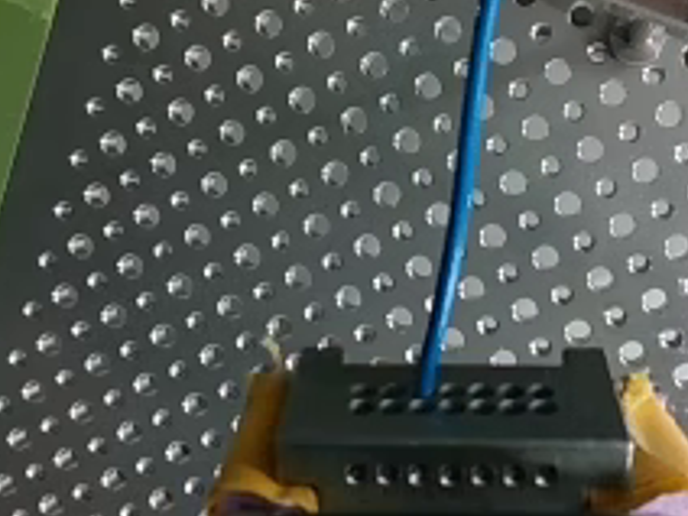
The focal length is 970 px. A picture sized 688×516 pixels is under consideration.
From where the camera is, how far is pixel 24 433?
391 millimetres

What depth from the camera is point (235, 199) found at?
35.6 cm

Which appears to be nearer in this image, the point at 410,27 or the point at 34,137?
the point at 410,27

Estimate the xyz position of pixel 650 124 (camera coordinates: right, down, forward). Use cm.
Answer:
(10.2, -4.5, 31.9)

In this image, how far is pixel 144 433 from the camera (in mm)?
377

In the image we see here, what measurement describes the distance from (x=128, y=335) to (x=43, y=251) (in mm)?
44

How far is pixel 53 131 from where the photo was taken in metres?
0.369

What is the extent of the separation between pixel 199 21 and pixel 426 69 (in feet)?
0.270

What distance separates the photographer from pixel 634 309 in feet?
1.077

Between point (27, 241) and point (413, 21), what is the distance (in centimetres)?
16.5

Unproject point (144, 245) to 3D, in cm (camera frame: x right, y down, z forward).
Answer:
(-7.2, -0.5, 36.7)

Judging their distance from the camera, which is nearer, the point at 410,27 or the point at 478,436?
the point at 478,436

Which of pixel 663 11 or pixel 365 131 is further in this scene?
pixel 365 131

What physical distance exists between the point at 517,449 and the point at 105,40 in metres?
0.283

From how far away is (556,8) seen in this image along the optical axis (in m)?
0.322

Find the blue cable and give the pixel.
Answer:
(462, 180)

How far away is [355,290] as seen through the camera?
0.352m

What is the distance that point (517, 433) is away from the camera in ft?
0.390
